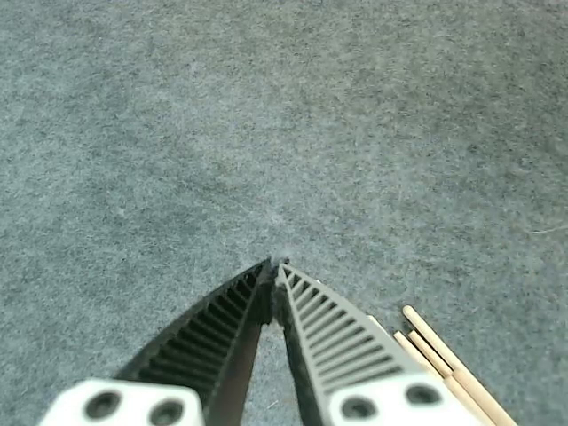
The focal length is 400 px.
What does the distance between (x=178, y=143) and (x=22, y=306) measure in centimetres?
12.2

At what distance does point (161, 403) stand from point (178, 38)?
0.263 meters

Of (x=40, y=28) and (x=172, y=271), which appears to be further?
(x=40, y=28)

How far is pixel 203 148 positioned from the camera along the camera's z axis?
0.798ft

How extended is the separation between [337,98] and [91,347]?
0.654ft

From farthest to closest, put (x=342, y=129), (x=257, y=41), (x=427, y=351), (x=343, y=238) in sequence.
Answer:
(x=257, y=41), (x=342, y=129), (x=343, y=238), (x=427, y=351)

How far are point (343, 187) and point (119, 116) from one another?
0.482ft

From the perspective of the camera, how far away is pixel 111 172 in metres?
0.238

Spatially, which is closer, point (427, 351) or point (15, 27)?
point (427, 351)

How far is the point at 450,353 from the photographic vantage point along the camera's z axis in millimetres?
195

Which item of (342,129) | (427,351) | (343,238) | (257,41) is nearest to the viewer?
(427,351)

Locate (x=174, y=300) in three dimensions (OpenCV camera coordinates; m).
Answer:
(-0.057, 0.046, 0.209)

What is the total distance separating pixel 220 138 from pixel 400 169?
0.110 m

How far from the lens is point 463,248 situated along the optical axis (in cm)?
21.8

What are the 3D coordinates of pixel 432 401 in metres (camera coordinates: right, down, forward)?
(0.027, 0.034, 0.072)

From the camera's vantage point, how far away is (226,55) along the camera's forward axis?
27.1 cm

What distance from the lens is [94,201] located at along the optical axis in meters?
0.231

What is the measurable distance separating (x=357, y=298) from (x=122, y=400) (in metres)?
0.154

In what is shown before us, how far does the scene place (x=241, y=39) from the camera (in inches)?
10.87

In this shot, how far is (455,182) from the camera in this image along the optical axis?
0.764 ft

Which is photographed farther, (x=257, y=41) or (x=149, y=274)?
(x=257, y=41)

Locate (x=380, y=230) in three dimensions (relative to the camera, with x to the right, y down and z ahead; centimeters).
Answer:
(5.4, 1.0, 22.2)

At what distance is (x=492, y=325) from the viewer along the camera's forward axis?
203 millimetres
